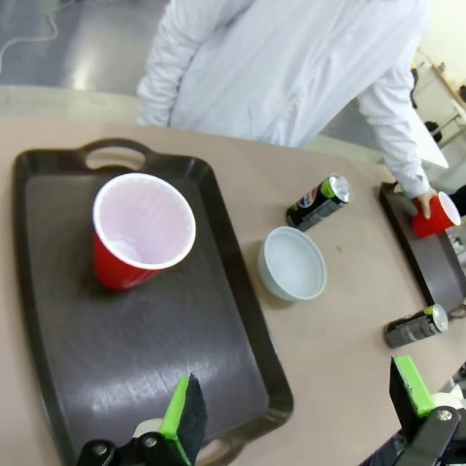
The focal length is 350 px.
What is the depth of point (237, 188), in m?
0.564
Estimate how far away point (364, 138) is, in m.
3.115
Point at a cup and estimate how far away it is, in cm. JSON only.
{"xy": [145, 220], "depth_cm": 36.9}
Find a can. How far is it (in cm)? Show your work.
Position in the image: (330, 196)
Edge pixels: (309, 192), (327, 215)
Size in the image = sqrt((327 - 309)^2 + (215 - 192)^2) = 29 px
Actual size ≈ 4.7 cm
Distance from the camera = focal length * actual size / size in the image = 350 * 4.7 / 29 = 56.7 cm
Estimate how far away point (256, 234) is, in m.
0.544
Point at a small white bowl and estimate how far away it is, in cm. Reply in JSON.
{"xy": [291, 262], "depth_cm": 54.8}
